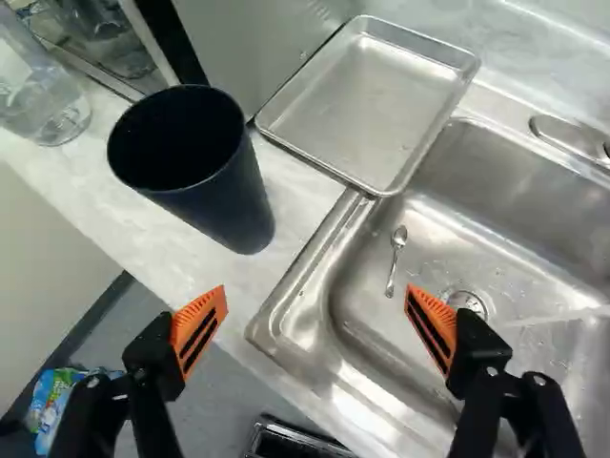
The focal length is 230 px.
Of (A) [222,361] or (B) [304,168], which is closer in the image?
(B) [304,168]

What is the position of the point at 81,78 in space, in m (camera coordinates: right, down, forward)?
(-0.403, -0.279, 0.369)

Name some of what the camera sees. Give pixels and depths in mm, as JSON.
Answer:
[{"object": "dark blue cup", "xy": [233, 205], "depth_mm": 164}, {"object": "small spoon", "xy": [396, 260], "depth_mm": 475}, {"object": "shallow metal tray", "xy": [367, 104], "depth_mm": 343}]

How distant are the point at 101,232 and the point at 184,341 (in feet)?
0.916

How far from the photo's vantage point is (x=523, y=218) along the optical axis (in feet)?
1.304

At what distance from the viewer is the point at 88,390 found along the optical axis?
93 millimetres

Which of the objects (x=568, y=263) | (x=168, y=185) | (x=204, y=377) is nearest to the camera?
(x=168, y=185)

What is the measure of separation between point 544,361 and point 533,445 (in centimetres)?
48.8

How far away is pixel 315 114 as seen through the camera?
339 millimetres

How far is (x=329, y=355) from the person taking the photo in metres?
0.240

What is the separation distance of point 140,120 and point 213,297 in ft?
0.432

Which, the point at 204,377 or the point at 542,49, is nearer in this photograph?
the point at 542,49

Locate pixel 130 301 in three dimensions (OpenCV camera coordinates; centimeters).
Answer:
(-87.0, 29.1, 105.0)

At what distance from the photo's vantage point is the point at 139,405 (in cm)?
8.8

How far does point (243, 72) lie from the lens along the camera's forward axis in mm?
258

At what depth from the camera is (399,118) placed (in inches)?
13.01

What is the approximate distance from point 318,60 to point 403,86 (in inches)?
5.59

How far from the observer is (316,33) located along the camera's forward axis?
0.326 meters
